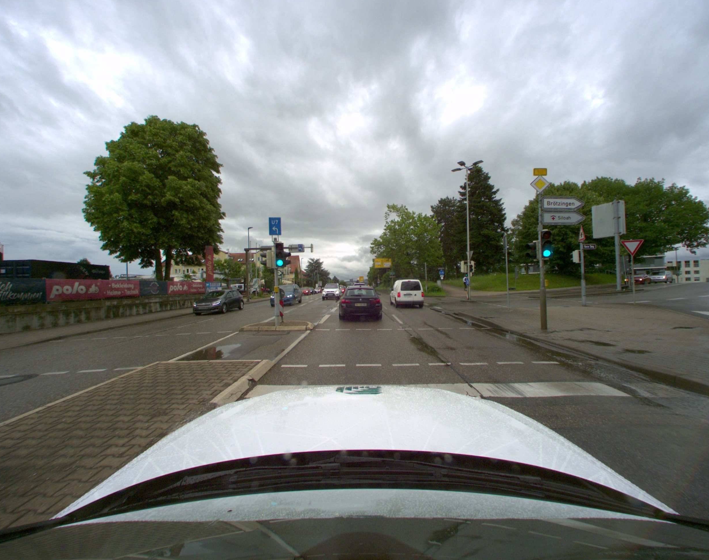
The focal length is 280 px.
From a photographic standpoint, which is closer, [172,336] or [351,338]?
[351,338]

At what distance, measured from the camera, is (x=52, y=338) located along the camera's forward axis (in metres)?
9.64

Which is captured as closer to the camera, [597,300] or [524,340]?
[524,340]

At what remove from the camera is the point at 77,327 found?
1170 cm

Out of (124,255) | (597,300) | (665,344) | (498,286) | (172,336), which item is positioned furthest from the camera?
(498,286)

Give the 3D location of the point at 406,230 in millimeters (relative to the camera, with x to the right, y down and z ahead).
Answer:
(7471, -7075, 40111)

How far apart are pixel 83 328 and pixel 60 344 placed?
3722 millimetres

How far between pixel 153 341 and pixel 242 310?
10.5 meters

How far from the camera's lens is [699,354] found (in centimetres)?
511

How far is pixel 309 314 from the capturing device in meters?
14.0

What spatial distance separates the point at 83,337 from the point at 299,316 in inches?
306

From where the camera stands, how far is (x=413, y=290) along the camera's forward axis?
1673 cm

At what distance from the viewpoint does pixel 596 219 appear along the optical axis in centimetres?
2591

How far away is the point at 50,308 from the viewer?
11741 millimetres

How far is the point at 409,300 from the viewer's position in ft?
54.9

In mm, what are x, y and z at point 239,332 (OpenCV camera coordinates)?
(-3739, 1702, 9068)

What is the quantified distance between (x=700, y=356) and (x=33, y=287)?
20326 millimetres

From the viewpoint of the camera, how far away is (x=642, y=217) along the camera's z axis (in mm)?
52961

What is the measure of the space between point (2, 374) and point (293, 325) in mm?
6309

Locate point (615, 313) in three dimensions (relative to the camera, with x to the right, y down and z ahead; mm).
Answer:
(10125, 1265, 10763)

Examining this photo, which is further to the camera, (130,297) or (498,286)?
(498,286)

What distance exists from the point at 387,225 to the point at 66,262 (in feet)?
121

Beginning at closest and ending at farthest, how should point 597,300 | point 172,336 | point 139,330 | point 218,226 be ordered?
point 172,336
point 139,330
point 597,300
point 218,226
